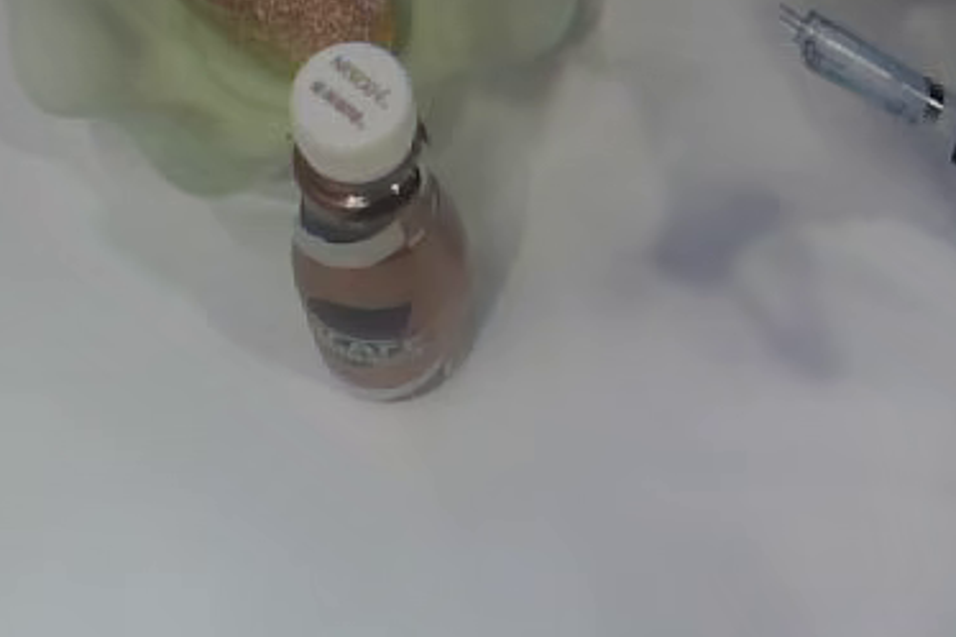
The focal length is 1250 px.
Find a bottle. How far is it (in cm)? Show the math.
Pixel: (379, 249)
Opposite edges: (298, 229), (455, 214)
Apparent span = √((455 − 298)² + (229 − 214)²) = 158 px
True span ≈ 4.9 cm
Depth = focal length × true span / apparent span = 1250 × 4.9 / 158 = 38.8 cm
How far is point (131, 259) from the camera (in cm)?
49.1
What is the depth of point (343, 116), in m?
0.315
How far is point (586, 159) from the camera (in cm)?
48.3
